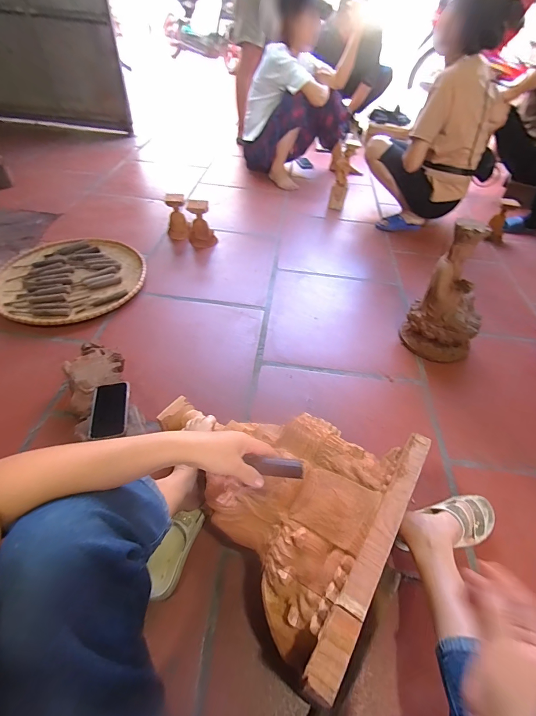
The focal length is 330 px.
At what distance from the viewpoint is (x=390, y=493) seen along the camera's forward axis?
1.767ft

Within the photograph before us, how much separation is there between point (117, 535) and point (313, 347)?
0.822 meters

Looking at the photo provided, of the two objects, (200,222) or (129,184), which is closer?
(200,222)

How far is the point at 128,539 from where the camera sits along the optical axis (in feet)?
1.102

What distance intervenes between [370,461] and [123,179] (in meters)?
1.951

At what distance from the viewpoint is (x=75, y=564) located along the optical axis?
0.278 metres

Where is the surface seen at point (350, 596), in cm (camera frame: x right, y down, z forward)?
(11.1, 32.0, 44.1)

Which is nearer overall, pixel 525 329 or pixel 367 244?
pixel 525 329

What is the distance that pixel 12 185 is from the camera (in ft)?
5.049

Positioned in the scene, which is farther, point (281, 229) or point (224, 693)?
point (281, 229)

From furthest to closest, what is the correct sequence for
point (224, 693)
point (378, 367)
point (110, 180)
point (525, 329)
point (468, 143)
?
point (110, 180), point (468, 143), point (525, 329), point (378, 367), point (224, 693)

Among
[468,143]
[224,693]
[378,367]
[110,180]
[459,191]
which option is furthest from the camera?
[110,180]

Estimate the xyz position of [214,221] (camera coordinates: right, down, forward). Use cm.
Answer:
(-24.6, -63.1, 152.3)

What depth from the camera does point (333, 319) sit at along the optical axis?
1147 millimetres

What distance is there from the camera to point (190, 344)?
3.494 ft

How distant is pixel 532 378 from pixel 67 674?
1.267 metres

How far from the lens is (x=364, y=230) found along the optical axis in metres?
1.615

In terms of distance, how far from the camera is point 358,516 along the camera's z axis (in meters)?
0.532

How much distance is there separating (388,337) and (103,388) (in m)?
0.871

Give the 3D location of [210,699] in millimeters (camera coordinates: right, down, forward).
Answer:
(-92, 540, 520)

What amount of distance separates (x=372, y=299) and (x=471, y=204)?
4.285ft

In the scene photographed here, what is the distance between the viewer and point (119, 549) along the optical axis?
31.2cm

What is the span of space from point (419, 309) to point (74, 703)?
1088 mm
